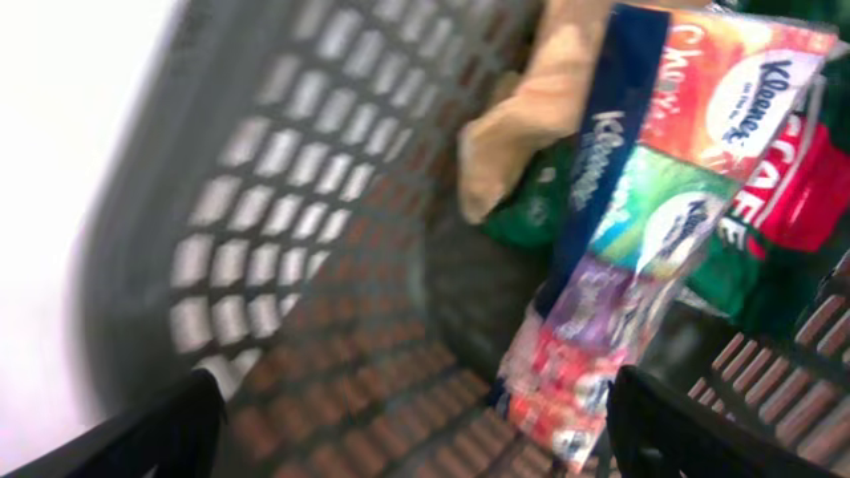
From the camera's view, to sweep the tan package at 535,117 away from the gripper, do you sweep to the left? No.
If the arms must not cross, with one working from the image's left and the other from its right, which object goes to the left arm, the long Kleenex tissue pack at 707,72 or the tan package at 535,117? The tan package.
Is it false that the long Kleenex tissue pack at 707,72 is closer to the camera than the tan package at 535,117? No.
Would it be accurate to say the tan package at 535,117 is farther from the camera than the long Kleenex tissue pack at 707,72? Yes.
